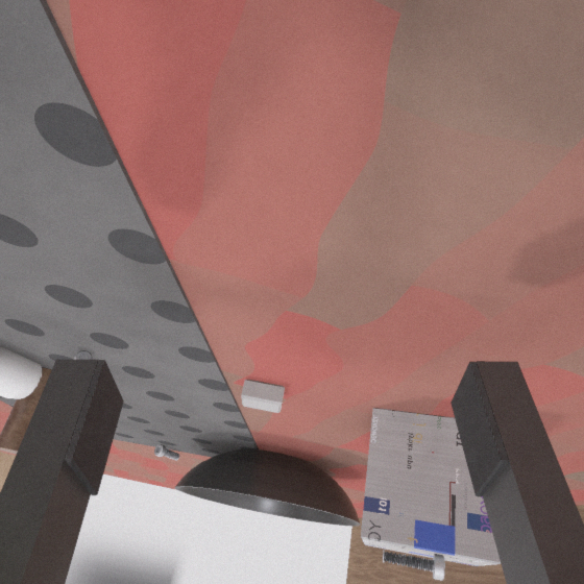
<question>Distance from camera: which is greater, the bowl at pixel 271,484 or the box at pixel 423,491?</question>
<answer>The bowl, by depth.</answer>
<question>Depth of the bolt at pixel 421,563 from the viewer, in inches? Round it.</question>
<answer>Around 10 in.</answer>
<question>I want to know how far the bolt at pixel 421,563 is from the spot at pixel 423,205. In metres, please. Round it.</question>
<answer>That's roughly 0.20 m.</answer>
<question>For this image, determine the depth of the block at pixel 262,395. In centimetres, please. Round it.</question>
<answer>About 27 cm from the camera.</answer>
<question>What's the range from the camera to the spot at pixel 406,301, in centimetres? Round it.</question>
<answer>That's 17 cm.</answer>
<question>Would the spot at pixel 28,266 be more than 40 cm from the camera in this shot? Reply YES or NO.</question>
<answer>NO.</answer>
